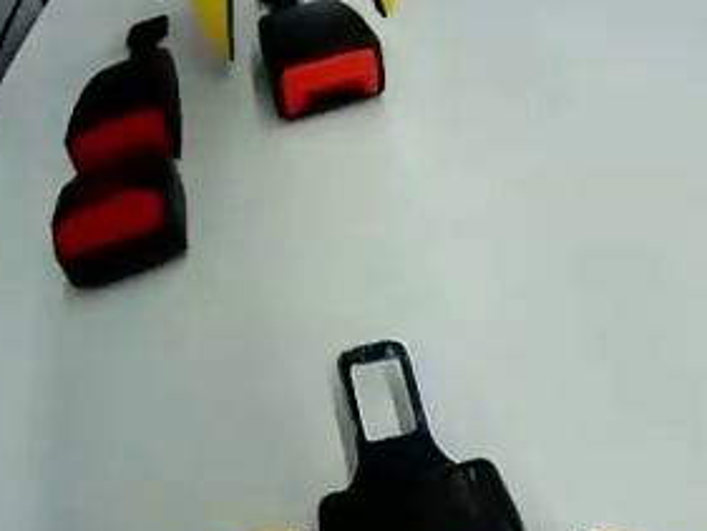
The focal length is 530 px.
**From the spot at pixel (247, 436), how far is the spot at pixel (129, 270) (centimeters)?**
It's about 8.1 centimetres.

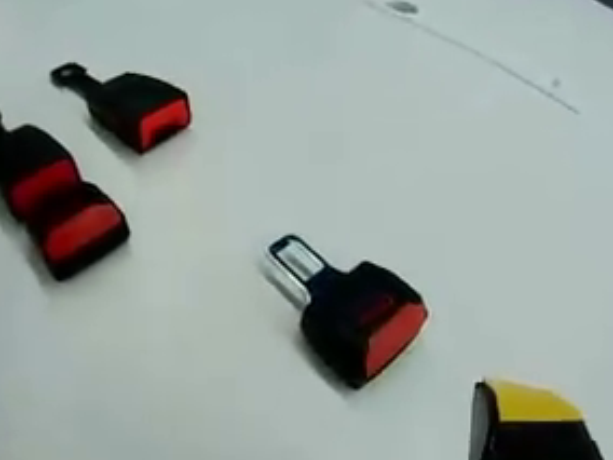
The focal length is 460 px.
**From the spot at pixel (165, 249), how far is the spot at pixel (357, 37) (centimeters)?**
It's about 37.3 centimetres.

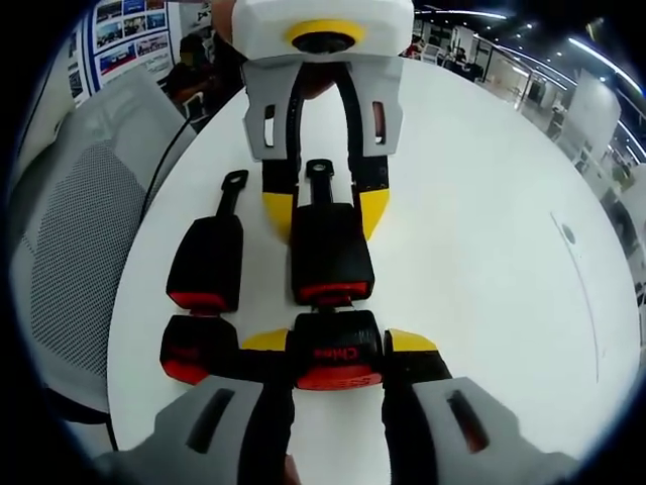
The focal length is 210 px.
**From the spot at pixel (206, 213), how far is the spot at pixel (316, 128) (centimeters)?**
It's about 19.8 centimetres.

